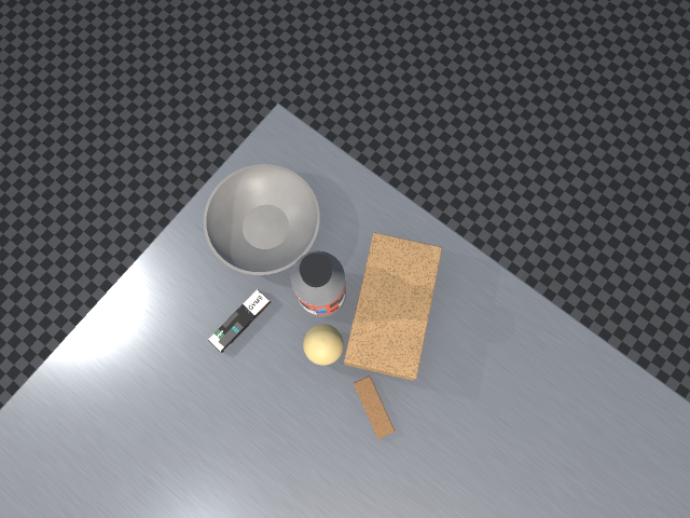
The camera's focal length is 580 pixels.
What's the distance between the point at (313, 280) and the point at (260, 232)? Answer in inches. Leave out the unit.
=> 6
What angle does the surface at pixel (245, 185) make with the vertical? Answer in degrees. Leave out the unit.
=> 48
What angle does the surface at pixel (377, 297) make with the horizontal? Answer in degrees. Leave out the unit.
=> 0
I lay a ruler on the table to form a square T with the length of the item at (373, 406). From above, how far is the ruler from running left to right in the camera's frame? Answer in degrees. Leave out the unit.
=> 21
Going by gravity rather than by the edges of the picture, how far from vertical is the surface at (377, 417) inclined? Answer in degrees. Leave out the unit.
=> 90
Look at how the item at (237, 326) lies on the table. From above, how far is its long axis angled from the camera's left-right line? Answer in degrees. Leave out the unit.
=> 47
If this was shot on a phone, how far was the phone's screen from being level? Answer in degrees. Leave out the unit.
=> 15
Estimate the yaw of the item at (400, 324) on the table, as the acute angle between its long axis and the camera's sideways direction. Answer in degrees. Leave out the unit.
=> 77
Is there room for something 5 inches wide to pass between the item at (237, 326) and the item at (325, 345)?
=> No
